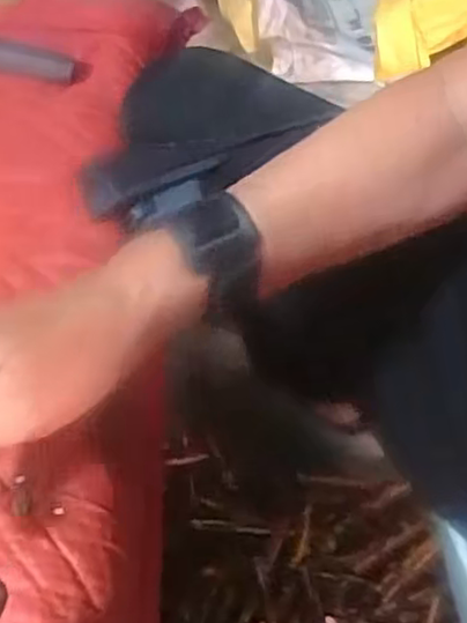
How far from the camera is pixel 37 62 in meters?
0.575

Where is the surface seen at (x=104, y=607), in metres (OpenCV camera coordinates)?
(-0.058, 0.126, 0.379)

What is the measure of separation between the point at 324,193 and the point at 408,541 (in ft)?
1.561

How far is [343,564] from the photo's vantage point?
2.329 feet

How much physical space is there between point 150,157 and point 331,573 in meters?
0.456

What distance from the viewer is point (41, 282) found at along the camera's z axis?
475mm

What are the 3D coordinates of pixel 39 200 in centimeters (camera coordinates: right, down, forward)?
(-12.9, -7.4, 50.1)

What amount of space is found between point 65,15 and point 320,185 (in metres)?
0.394

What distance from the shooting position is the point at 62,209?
496mm

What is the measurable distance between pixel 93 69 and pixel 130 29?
0.208 ft

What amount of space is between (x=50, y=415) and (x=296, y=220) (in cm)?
13.1

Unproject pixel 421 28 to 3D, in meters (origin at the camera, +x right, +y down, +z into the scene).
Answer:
(0.284, -0.425, 1.107)

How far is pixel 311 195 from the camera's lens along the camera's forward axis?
1.136 ft

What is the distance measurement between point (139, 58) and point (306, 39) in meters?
0.683

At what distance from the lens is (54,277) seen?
476 mm

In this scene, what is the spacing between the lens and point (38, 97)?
0.569 m

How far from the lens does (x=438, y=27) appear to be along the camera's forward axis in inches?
43.62

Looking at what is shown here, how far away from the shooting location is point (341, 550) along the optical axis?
0.723 meters
